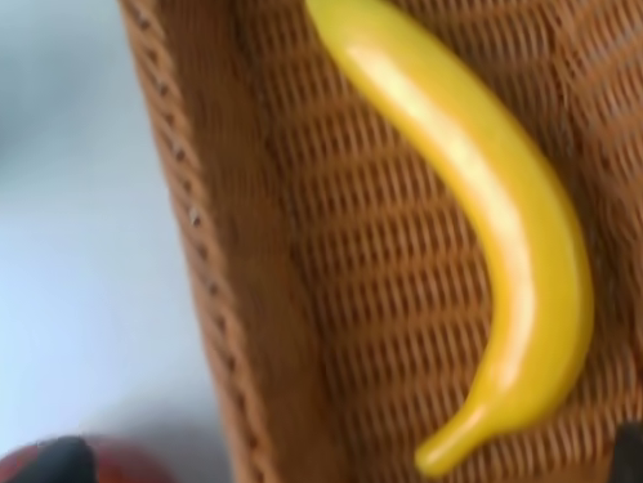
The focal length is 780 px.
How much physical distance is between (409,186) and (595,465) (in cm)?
12.8

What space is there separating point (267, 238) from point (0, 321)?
0.11 m

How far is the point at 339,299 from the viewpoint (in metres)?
0.30

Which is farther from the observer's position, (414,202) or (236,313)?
(414,202)

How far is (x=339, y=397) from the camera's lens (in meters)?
0.30

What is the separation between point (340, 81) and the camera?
312mm

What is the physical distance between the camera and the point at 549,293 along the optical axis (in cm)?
27.1

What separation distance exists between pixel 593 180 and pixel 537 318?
0.07 m

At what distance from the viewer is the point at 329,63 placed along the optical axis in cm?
31.2

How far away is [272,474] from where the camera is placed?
9.65 inches

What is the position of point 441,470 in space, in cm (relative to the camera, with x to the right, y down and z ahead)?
(4.4, 8.5, 28.8)

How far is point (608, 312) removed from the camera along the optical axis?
0.31m

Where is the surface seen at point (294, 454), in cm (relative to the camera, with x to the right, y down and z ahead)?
(-0.9, 7.1, 26.1)

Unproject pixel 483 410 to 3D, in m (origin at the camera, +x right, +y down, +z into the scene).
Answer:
(0.058, 0.061, 0.279)

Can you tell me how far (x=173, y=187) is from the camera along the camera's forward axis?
0.850 ft

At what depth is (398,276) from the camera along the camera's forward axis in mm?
304

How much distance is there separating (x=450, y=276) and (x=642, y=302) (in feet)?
0.24

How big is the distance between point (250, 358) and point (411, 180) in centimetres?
10.1

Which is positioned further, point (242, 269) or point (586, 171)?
point (586, 171)

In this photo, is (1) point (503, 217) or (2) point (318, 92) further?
(2) point (318, 92)

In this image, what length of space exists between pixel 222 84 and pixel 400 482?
164 millimetres
